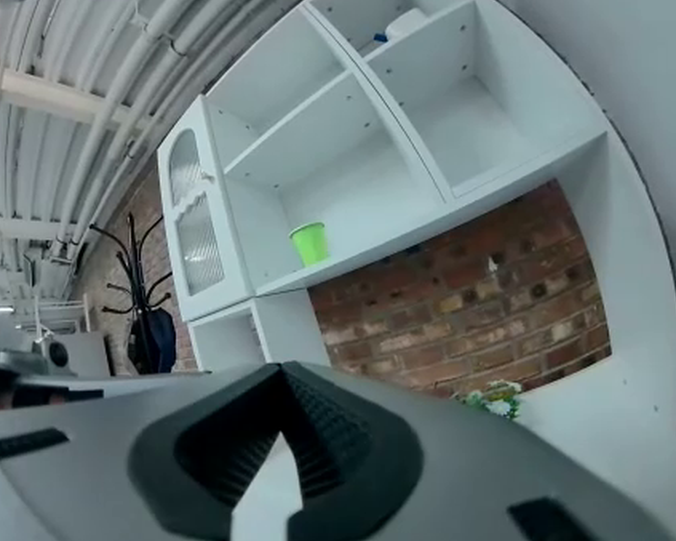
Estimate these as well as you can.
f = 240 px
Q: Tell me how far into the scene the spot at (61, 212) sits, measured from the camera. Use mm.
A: 1577 mm.
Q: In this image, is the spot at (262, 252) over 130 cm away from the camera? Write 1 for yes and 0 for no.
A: 0
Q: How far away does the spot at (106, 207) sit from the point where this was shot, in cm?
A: 155.0 cm.
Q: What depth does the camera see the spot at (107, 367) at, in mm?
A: 1583 mm.
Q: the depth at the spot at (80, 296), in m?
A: 2.267 m.
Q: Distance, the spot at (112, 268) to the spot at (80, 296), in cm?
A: 179.3 cm.
